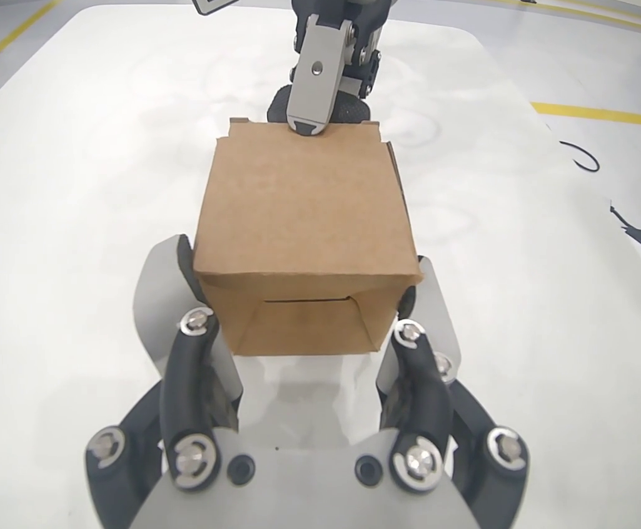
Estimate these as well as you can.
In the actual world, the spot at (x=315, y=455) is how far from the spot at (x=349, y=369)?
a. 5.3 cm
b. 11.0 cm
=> b.
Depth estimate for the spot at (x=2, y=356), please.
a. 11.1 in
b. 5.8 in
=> b.
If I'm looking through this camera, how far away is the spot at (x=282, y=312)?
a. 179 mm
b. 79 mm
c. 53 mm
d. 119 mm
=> d.
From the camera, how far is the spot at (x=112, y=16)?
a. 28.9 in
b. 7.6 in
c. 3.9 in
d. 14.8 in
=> d.
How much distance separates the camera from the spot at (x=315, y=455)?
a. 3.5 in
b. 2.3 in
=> b.
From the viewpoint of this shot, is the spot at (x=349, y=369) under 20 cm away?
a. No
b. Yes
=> b.
